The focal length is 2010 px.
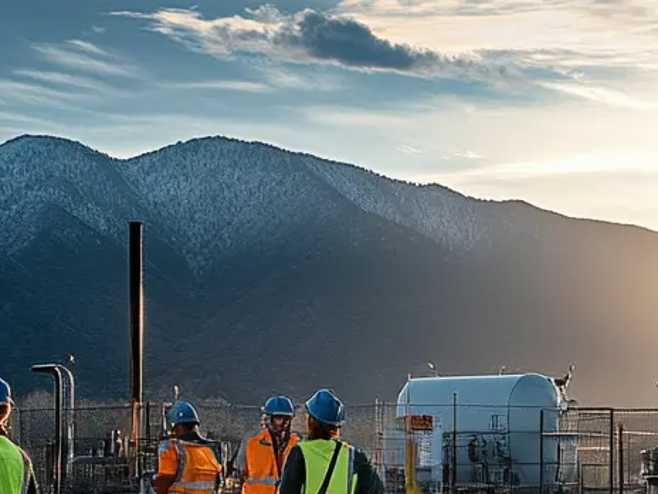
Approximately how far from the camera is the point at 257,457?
654 inches

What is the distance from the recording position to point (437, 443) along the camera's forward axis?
47814mm

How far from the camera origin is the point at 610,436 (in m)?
38.8

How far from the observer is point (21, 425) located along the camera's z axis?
3180 inches

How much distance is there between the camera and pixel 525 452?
1835 inches

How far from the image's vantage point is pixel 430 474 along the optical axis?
1851 inches

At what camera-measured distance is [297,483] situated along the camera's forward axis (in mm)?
13436

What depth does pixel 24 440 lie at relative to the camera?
7917 cm

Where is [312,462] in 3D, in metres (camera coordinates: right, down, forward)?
(-0.11, 1.43, 13.45)

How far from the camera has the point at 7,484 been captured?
11.2m
